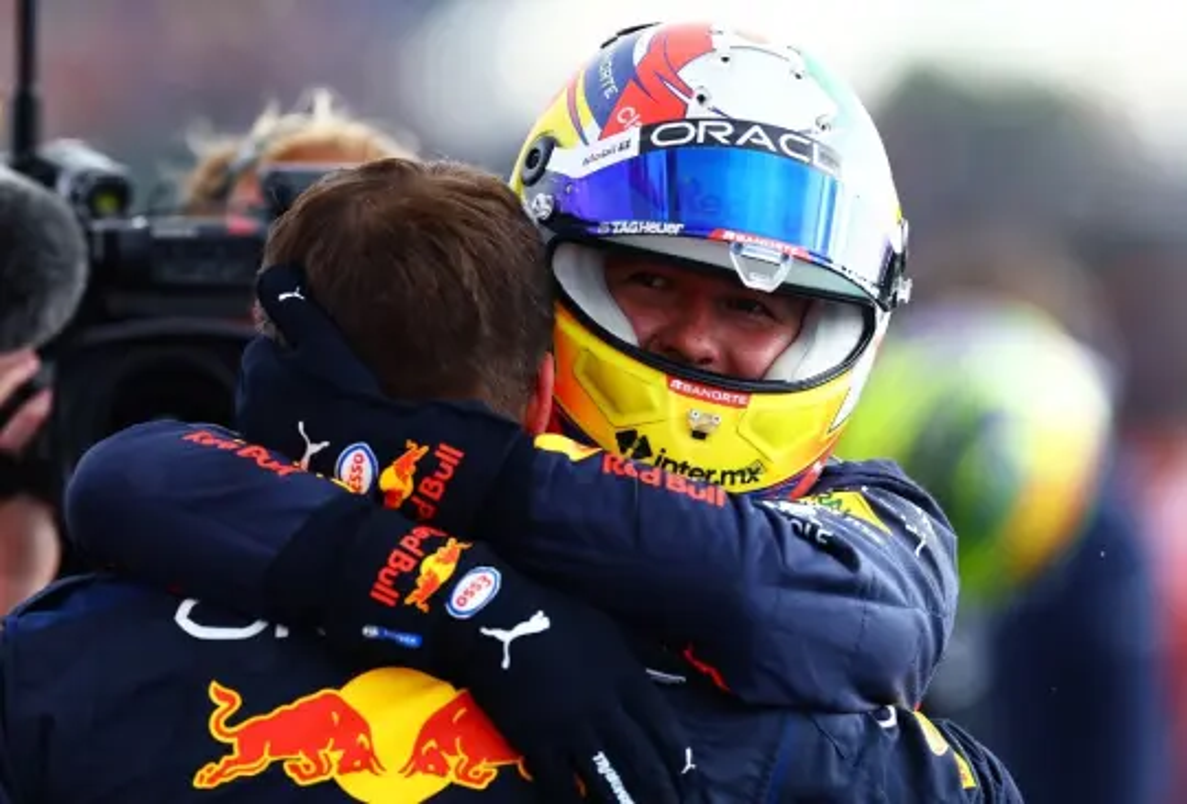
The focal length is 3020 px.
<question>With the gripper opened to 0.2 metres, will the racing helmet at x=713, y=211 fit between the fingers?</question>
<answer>nope</answer>
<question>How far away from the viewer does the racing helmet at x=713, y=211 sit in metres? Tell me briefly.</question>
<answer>About 1.75 metres.</answer>
